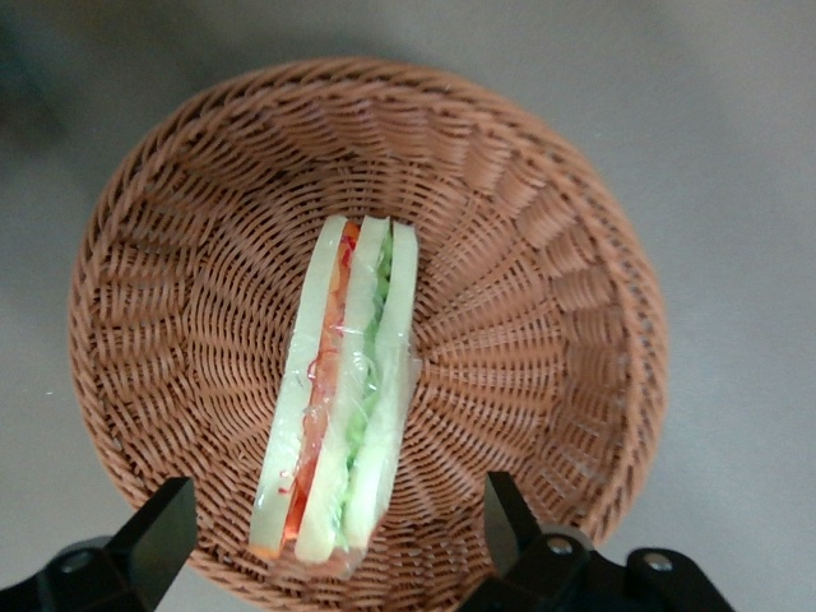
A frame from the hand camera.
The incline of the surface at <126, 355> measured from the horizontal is 53 degrees.
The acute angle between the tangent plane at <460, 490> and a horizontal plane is 3 degrees.
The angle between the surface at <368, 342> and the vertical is 41 degrees.
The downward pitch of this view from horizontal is 75 degrees.
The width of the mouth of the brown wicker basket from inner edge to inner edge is 267 millimetres.
